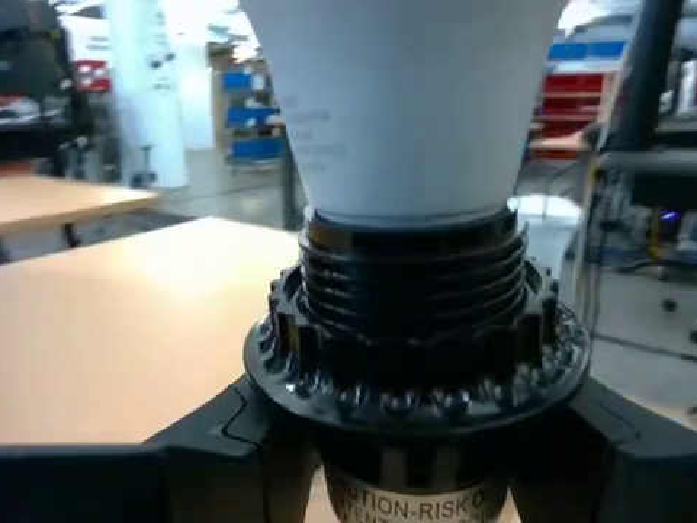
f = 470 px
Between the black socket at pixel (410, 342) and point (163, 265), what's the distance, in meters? around 0.896 meters
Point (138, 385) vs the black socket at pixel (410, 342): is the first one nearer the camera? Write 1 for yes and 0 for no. 0
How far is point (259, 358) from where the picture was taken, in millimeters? around 76 millimeters
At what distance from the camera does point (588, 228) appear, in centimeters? around 71.5 centimeters
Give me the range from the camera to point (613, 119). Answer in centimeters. around 63.4 centimeters
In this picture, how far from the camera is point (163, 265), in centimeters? around 88.7 centimeters
